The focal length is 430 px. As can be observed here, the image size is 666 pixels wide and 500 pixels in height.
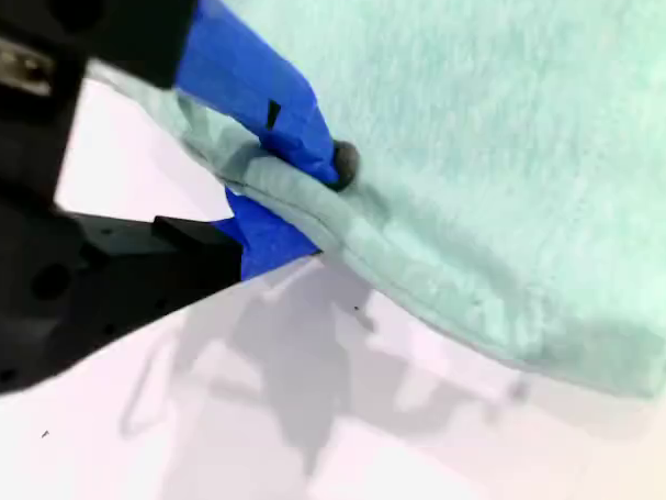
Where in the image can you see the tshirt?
[481, 155]

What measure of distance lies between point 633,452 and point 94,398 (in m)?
0.171

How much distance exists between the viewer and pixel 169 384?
0.149 m

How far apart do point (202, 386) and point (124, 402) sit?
0.035m

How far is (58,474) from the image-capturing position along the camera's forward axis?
160 millimetres

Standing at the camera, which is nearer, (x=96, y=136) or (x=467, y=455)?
(x=467, y=455)

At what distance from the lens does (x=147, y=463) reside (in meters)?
0.144

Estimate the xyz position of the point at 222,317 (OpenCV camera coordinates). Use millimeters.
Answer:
(-38, 23, 147)

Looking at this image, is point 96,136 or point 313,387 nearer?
point 313,387

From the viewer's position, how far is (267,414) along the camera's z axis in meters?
0.130

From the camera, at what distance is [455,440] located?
0.110 m

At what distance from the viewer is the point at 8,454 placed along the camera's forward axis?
17.4cm

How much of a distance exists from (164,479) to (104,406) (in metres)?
0.038

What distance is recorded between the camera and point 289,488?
0.122 metres

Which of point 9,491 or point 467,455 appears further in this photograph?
point 9,491

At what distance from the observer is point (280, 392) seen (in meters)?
0.131

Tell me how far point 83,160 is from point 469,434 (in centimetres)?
18.3

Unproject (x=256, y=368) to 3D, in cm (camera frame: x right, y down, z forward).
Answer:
(-2.4, 3.7, 13.6)
